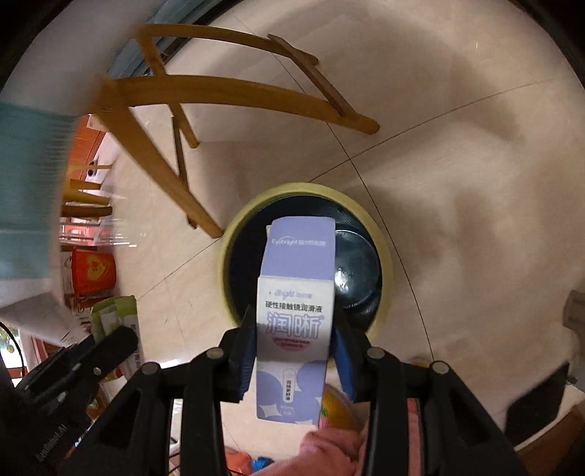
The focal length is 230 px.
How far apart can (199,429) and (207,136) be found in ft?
2.71

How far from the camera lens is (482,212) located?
1.122ft

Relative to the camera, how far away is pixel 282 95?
26.2 centimetres

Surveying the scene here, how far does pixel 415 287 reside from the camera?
413 mm

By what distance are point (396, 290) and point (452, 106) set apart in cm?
47.1

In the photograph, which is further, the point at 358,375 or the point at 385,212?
the point at 385,212

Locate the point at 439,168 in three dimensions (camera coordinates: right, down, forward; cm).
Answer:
(31.4, -18.0, 38.1)

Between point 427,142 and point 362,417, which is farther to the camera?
point 362,417

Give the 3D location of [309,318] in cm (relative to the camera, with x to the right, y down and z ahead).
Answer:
(0.7, 2.9, 9.6)

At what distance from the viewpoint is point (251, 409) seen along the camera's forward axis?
1.984ft

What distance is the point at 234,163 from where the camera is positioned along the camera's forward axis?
611 mm

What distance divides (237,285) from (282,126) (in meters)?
0.45

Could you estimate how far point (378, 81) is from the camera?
42.3cm

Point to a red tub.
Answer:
(93, 271)

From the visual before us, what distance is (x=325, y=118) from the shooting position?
0.34 m

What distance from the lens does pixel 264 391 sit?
9.8 cm

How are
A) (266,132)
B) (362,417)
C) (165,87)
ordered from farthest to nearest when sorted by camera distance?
(266,132) → (362,417) → (165,87)

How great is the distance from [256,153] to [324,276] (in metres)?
0.57
